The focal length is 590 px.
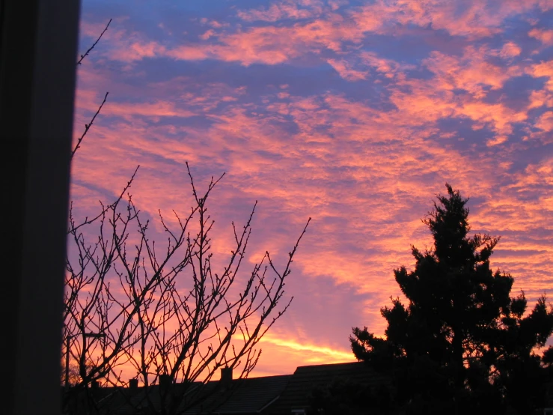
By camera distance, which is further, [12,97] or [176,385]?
[176,385]

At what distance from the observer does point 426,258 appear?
1731cm

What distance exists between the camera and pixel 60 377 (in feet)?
3.30

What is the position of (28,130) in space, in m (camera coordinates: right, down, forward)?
(-0.44, -0.14, 1.05)

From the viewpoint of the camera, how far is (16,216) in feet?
3.25

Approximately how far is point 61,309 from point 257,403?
2670cm

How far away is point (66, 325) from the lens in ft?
14.9

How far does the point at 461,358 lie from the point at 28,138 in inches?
649

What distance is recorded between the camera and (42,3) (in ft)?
3.70

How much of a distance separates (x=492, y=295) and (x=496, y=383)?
8.12ft

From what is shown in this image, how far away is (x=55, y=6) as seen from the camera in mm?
1155

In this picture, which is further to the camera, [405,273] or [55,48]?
[405,273]

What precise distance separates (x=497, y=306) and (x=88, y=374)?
14359 mm

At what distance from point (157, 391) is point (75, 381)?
2.23ft

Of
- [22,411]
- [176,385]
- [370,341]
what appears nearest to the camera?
[22,411]

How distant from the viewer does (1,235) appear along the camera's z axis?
38.4 inches

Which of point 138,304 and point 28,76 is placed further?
point 138,304

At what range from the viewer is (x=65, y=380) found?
4.41 metres

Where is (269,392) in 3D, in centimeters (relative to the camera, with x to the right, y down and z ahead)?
(-34, 850, 2725)

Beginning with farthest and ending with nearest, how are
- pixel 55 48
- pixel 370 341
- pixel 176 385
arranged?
1. pixel 370 341
2. pixel 176 385
3. pixel 55 48

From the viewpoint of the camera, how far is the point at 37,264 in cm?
100

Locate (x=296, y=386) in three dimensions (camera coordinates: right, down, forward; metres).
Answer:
(0.86, 7.61, 25.11)

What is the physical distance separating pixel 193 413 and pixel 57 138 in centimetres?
514
